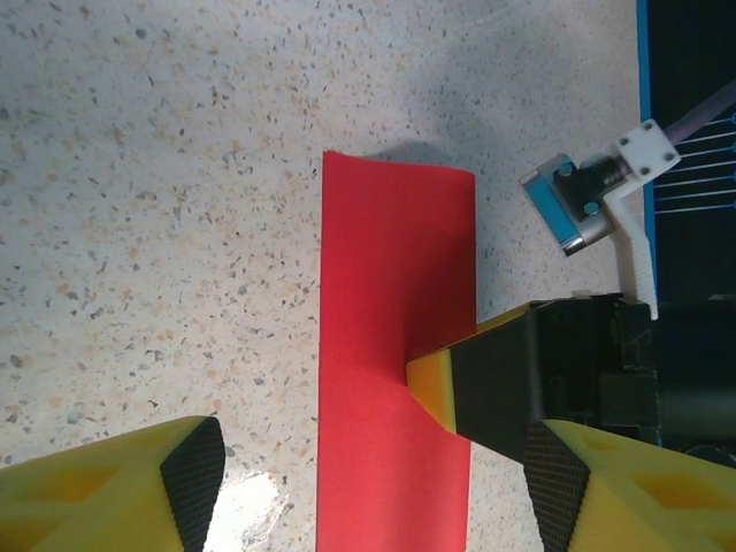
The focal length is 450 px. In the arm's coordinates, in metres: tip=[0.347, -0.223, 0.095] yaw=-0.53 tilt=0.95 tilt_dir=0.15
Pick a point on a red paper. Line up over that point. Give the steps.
Red paper: pixel (397, 299)
Where the gripper would land: (193, 386)
Gap right in the image: about 0.099 m
Gap up in the image: about 0.030 m
Image right, in the arm's axes = (cos(yaw), sin(yaw)) = (cos(-0.53), sin(-0.53)) = (0.863, -0.506)
Image up, in the arm's axes = (-sin(yaw), cos(yaw)) = (0.506, 0.863)
Move = gap right * image right + gap up * image up = 0.099 * (0.863, -0.506) + 0.030 * (0.506, 0.863) = (0.101, -0.024) m
Goal = tip + move = (0.347, -0.223) + (0.101, -0.024) = (0.448, -0.247) m
Length of the move = sqrt(0.101^2 + (-0.024)^2) = 0.104 m
Lined up already (within 0.02 m)? 0.104 >= 0.02, so no
